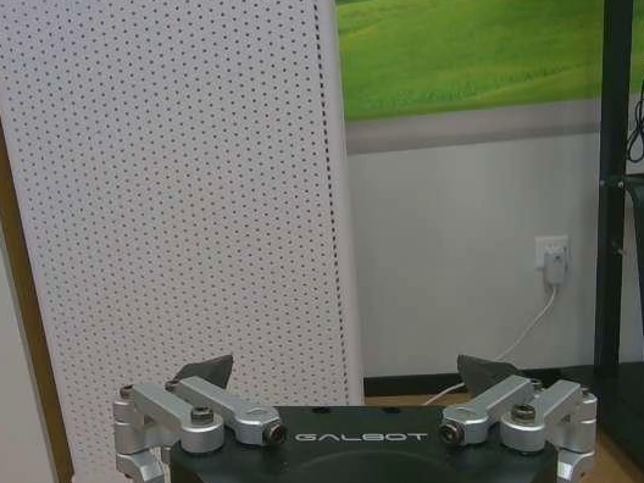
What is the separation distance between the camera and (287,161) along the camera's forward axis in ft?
2.485

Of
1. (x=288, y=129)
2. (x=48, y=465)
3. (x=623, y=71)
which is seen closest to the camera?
(x=288, y=129)

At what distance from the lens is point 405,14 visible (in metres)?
1.198

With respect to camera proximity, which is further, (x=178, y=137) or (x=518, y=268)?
(x=518, y=268)

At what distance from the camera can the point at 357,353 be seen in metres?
0.836

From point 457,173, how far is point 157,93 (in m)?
0.795

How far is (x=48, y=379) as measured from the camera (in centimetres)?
91.4

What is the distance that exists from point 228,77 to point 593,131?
95.5 centimetres

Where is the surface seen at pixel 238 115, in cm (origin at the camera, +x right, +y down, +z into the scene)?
(-13.0, -19.5, 75.0)

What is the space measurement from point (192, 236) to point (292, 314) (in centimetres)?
20.9

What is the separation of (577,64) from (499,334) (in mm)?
725

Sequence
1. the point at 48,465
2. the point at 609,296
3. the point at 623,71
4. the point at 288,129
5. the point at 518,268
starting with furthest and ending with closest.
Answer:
the point at 518,268, the point at 609,296, the point at 623,71, the point at 48,465, the point at 288,129

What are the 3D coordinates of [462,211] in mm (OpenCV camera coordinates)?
(373, -78, 1275)

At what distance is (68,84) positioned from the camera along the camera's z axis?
75.9 cm

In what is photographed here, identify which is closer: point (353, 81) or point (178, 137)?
point (178, 137)

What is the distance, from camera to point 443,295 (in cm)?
132.1

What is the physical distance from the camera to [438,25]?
3.927 feet

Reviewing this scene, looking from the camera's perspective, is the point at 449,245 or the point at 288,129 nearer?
the point at 288,129

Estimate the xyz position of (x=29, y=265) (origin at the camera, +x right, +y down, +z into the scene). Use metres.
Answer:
(-0.546, 0.045, 0.891)

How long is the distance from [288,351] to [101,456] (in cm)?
42.0

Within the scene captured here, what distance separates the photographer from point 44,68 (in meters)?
0.757

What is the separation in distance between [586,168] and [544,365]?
546 mm

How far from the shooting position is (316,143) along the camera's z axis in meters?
0.750
